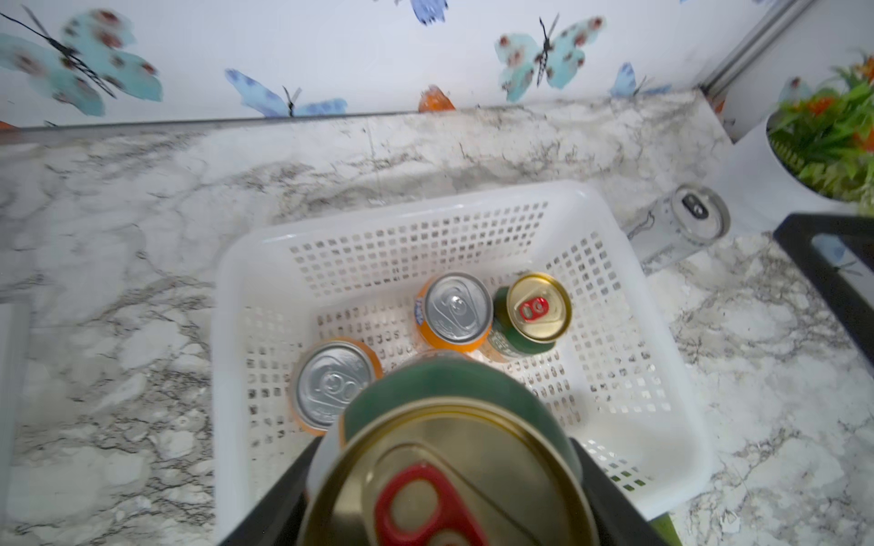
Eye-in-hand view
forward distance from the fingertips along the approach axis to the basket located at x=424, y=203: 8 inches
